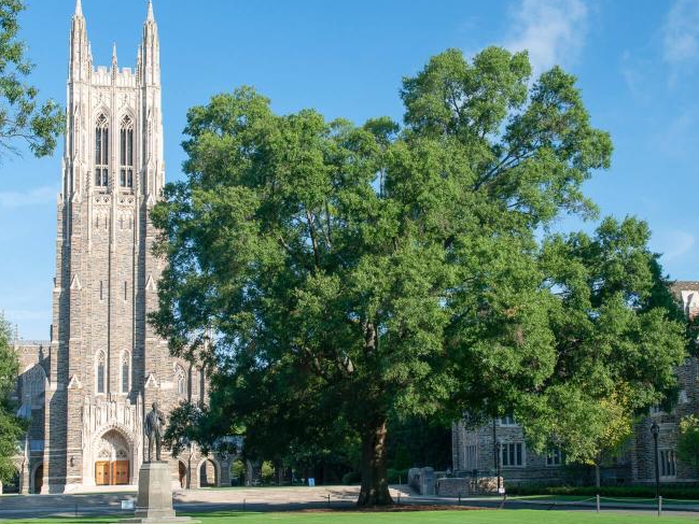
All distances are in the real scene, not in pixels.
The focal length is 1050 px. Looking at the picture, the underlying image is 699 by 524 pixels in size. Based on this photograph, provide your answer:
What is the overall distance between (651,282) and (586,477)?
80.0ft

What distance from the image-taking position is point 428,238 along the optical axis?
34003 mm

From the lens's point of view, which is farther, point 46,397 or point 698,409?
point 46,397

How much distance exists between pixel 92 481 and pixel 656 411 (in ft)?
142

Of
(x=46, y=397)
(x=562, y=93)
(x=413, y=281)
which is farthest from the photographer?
(x=46, y=397)

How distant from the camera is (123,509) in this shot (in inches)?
1708

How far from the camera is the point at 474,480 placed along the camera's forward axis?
54.6 m

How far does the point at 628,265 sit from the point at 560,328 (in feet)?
10.9

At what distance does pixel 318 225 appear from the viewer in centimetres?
3516

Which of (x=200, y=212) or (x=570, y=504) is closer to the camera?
(x=200, y=212)

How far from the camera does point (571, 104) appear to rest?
3665 centimetres

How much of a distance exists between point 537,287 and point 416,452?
131 ft

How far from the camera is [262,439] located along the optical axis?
38.7 m

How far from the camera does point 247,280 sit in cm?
3294

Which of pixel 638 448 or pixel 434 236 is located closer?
pixel 434 236

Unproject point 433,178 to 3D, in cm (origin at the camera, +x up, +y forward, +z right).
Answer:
(258, 3217, 257)

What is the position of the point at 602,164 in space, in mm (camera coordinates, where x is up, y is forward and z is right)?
(3434, 36881, 8860)

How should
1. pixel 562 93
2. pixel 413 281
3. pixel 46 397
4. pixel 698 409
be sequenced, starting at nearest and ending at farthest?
pixel 413 281 → pixel 562 93 → pixel 698 409 → pixel 46 397

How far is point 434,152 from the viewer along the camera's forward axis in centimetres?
3295

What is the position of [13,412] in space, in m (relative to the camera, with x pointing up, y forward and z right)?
(-6.35, 43.83, -14.14)

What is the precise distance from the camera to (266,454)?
127 feet

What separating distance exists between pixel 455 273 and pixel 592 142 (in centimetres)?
901

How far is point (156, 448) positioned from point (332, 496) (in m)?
18.8
